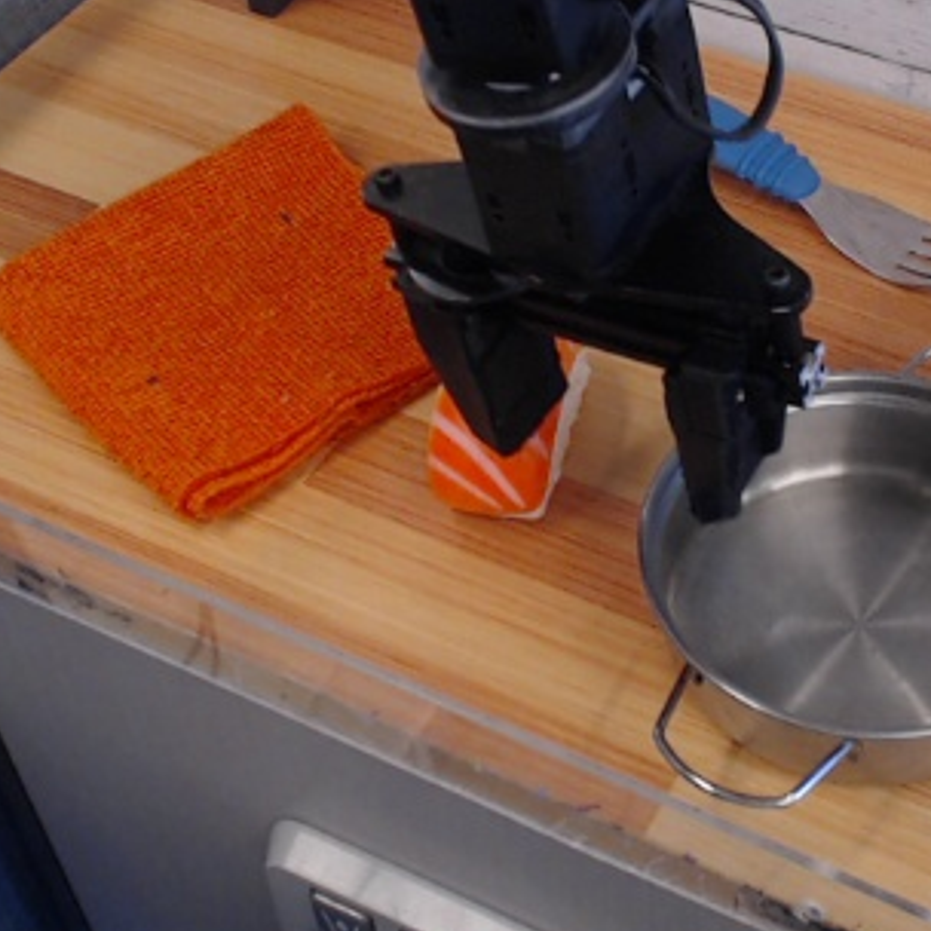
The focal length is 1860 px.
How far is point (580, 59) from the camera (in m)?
0.327
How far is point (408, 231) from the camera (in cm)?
39.5
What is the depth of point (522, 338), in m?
0.412
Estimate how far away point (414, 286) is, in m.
0.388
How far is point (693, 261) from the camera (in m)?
0.356
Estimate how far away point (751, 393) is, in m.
0.367
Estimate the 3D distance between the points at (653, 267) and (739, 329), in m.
0.020
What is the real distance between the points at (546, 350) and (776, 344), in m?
0.082
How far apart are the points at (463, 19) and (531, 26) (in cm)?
1.2
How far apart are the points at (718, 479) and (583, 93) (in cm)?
9.2
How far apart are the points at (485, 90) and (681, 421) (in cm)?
8.0
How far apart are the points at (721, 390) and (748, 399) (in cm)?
1.1
